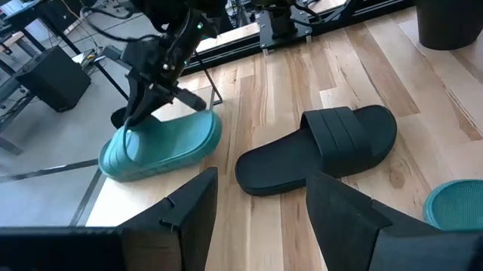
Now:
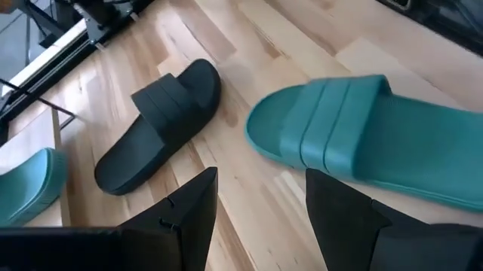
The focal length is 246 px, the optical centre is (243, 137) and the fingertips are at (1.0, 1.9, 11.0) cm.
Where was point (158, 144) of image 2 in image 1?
[312, 167]
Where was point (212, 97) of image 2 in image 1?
[385, 149]
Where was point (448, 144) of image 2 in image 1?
out of view
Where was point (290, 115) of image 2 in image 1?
out of view
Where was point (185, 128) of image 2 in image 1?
[346, 165]
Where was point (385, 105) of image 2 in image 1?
out of view
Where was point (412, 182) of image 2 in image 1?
out of view
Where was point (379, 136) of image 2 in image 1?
out of view
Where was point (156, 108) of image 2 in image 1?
[329, 134]
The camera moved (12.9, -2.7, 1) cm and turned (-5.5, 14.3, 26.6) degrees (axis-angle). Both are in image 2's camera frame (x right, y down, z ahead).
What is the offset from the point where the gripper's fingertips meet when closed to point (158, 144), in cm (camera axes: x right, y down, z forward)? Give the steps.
Match in image 1: (312, 167)
Lens distortion: small
With the camera's turn undone = (312, 167) rotated by (5.5, -14.3, -26.6) degrees = (251, 124)
Parallax in x = 251 - 158 = 93 px
Pixels from centre = 251 - 243 = 8 px
Depth = (focal length * move right - pixels from centre * move ahead) / parallax = (246 * 12.9 - 8 * 1) / 93 = (3173.4 - 8) / 93 = 3165.4 / 93 = 34.0 cm
Right of the camera = (x - centre x) * depth / focal length = (158 - 243) * 34.0 / 246 = -11.7 cm
Down from the camera = (y - centre y) * depth / focal length = (144 - 137) * 34.0 / 246 = 1.0 cm
Offset = (right, down, depth) - fingertips = (-11.7, 1.0, 34.0) - (1.0, 1.9, 11.0) = (-12.7, -0.9, 23.0) cm
Between the fingers? no
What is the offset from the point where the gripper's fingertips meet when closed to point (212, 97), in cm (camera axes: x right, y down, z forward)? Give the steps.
Match in image 1: (385, 149)
Lens distortion: small
With the camera's turn undone = (385, 149) rotated by (5.5, -14.3, -26.6) degrees = (301, 80)
Parallax in x = 301 - 212 = 89 px
Pixels from centre = 301 - 243 = 58 px
Depth = (focal length * move right - pixels from centre * move ahead) / parallax = (246 * 12.9 - 58 * 1) / 89 = (3173.4 - 58) / 89 = 3115.4 / 89 = 35.0 cm
Right of the camera = (x - centre x) * depth / focal length = (212 - 243) * 35.0 / 246 = -4.4 cm
Down from the camera = (y - centre y) * depth / focal length = (97 - 137) * 35.0 / 246 = -5.7 cm
Offset = (right, down, depth) - fingertips = (-4.4, -5.7, 35.0) - (1.0, 1.9, 11.0) = (-5.4, -7.6, 24.0) cm
Between the fingers? no
